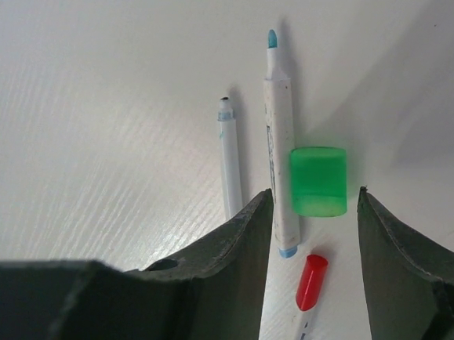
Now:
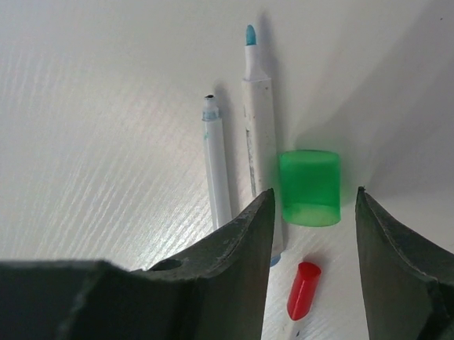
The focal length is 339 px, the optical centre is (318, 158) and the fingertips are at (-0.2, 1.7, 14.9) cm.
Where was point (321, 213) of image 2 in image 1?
[329, 204]
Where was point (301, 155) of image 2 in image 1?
[310, 151]
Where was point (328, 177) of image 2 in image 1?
[335, 170]
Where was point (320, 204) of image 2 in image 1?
[329, 196]
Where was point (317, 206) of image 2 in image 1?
[326, 197]
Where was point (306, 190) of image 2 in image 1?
[315, 183]
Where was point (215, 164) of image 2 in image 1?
[229, 161]
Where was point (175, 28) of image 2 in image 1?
[195, 36]
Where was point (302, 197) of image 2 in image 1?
[311, 190]
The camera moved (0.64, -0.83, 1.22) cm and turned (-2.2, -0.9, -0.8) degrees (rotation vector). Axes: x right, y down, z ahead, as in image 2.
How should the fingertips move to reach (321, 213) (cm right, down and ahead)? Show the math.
Same point in image 1: (329, 204)
Lens distortion: small
Corrected for the turn = (329, 204) rotated by (2.2, 0.9, 0.8) degrees = (334, 191)
Shift in y = 191 - 213 = -22 px
Pixels from centre = 191 - 158 = 33 px
Depth = (focal length · move down - pixels from centre · move ahead) / shift = (339 · (-0.83) - 33 · 1.22) / (-22) = (-281.37 - 40.26) / (-22) = -321.63 / (-22) = 14.6 cm
Right of the camera = (x - centre x) · depth / focal length = (321 - 318) · 14.6 / 339 = 0.1 cm
Down from the camera = (y - centre y) · depth / focal length = (213 - 158) · 14.6 / 339 = 2.4 cm
Offset = (right, down, depth) - fingertips = (0.1, 2.4, 14.6) - (-0.2, 1.7, 14.9) = (0.3, 0.7, -0.3) cm
Between the fingers? yes
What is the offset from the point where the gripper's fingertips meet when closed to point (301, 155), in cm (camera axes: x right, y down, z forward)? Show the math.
Same point in image 1: (310, 151)
Lens distortion: small
Corrected for the turn = (310, 151) rotated by (2.2, 0.9, 0.8) degrees = (316, 138)
Shift in y = 138 - 155 = -17 px
Pixels from centre = 138 - 158 = -20 px
Depth = (focal length · move down - pixels from centre · move ahead) / shift = (339 · (-0.83) - (-20) · 1.22) / (-17) = (-281.37 - (-24.4)) / (-17) = -256.97 / (-17) = 15.1 cm
Right of the camera = (x - centre x) · depth / focal length = (301 - 318) · 15.1 / 339 = -0.8 cm
Down from the camera = (y - centre y) · depth / focal length = (155 - 158) · 15.1 / 339 = -0.1 cm
Offset = (right, down, depth) - fingertips = (-0.8, -0.1, 15.1) - (-0.2, 1.7, 14.9) = (-0.6, -1.8, 0.2) cm
Between the fingers? no
